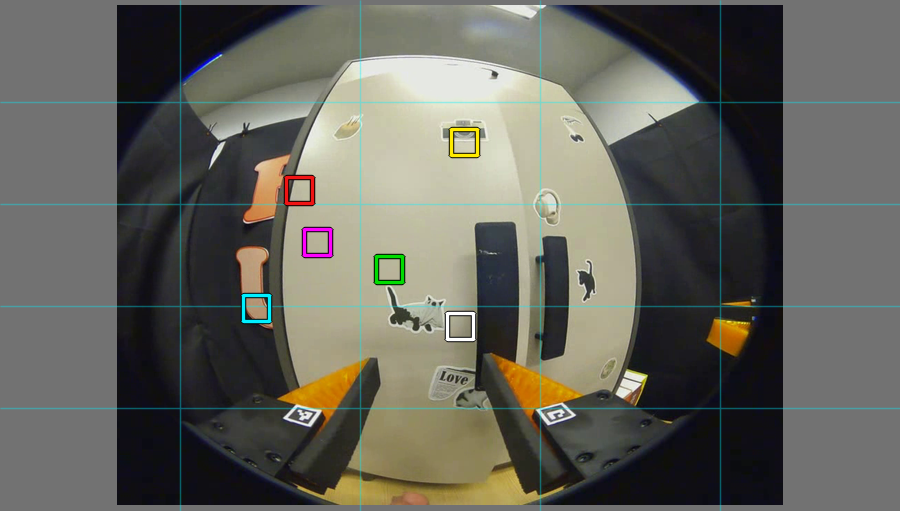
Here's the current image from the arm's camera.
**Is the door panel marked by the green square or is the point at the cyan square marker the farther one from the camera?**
the point at the cyan square marker

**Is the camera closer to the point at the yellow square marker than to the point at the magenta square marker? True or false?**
false

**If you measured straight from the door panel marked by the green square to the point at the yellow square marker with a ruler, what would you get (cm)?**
17.8 centimetres

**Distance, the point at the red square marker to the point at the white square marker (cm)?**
23.4 centimetres

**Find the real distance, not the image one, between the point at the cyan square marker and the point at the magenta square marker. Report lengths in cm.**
62.7 centimetres

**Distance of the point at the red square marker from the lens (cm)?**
19.5 centimetres

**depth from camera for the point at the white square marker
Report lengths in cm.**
19.2 centimetres

